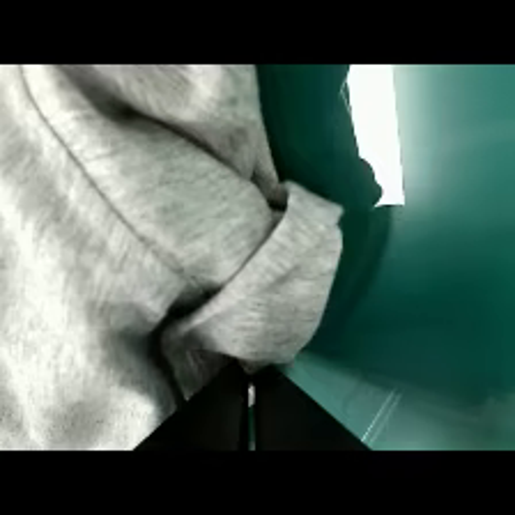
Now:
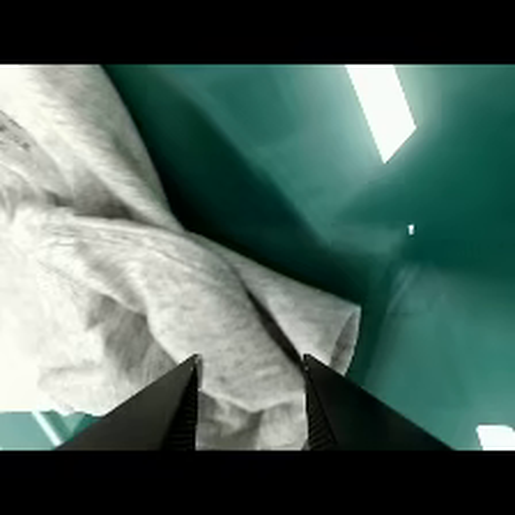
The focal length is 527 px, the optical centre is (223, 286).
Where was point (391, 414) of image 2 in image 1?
on the gripper
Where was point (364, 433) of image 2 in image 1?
on the gripper
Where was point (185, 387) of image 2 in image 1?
on the gripper
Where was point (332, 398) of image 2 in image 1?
on the gripper
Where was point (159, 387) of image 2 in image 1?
on the gripper
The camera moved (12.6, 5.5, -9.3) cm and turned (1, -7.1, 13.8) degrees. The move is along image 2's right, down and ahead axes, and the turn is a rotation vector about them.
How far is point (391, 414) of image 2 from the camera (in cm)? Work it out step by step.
Same point in image 1: it moves with the camera, so can't triangulate
Depth ≈ 14.2 cm
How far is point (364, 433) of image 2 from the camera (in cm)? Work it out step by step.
Same point in image 1: it moves with the camera, so can't triangulate
Depth ≈ 13.2 cm
